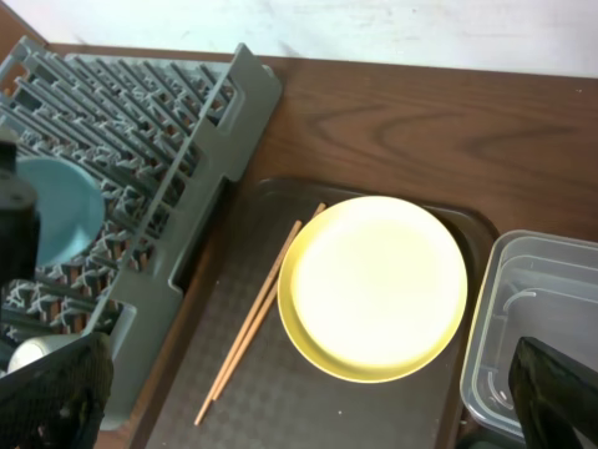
Does the gap between the lens and the point at (491, 287) exceed 20 centimetres?
=> Yes
Estimate depth: the point at (535, 409). Measure in centimeters. No need to be exact. Write numbers in words.
=> Nine centimetres
Please tell me the depth of the point at (267, 357) as seen from the camera. Measure in centimeters. No need to be exact. Write numbers in words.
=> Forty-two centimetres
The point at (283, 324): less than 72 centimetres from camera?
=> Yes
Depth reading at the point at (502, 220), in centimeters? No need to be exact. Write numbers in words.
=> Thirty-nine centimetres
Please tell me the depth of the point at (31, 65) as seen from the camera. Measure in centimeters. No need to be exact. Write numbers in words.
=> Seventy-two centimetres
depth of the point at (490, 201)
Measure in centimeters. No need to be exact. Write numbers in words.
=> Forty centimetres
